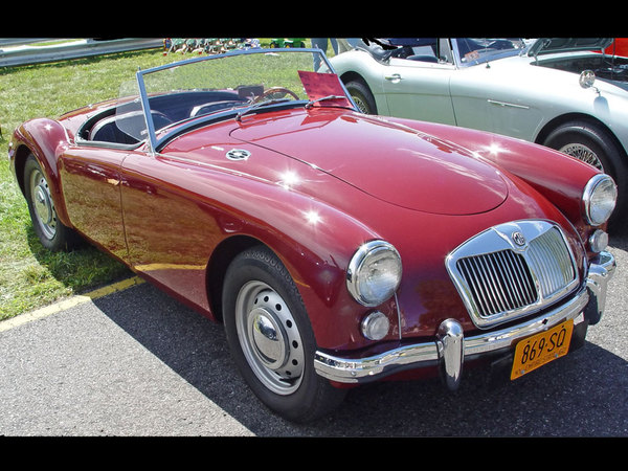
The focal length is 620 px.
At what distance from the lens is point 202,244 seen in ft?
8.75

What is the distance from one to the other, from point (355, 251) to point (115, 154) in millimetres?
1750

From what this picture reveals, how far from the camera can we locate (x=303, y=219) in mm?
2258

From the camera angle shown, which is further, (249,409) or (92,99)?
(92,99)

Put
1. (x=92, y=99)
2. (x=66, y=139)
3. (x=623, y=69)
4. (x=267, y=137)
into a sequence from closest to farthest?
(x=267, y=137), (x=66, y=139), (x=623, y=69), (x=92, y=99)

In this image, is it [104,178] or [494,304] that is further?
[104,178]

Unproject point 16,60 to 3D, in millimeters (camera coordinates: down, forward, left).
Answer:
(-3627, 12891, 6160)

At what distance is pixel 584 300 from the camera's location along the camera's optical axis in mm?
2508

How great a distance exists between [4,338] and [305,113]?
79.4 inches

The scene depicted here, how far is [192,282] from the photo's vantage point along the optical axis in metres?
2.81

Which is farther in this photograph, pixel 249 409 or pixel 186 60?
pixel 186 60

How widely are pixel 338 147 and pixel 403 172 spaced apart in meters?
0.39

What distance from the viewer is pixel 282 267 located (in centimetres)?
228

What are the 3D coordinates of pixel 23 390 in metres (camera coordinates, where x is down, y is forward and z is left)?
(0.70, 2.82, 1.31)

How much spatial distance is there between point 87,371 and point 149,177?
96 centimetres

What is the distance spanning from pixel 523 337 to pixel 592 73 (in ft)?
9.17

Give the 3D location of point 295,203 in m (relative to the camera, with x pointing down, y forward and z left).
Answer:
(-0.12, 2.35, 0.07)

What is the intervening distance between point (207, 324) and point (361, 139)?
1253mm

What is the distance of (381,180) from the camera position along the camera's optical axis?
2.66 m

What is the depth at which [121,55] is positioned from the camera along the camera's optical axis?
554 inches

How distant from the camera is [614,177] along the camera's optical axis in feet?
13.5

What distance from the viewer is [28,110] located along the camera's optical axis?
31.4ft

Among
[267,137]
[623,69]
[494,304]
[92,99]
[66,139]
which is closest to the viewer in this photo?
[494,304]
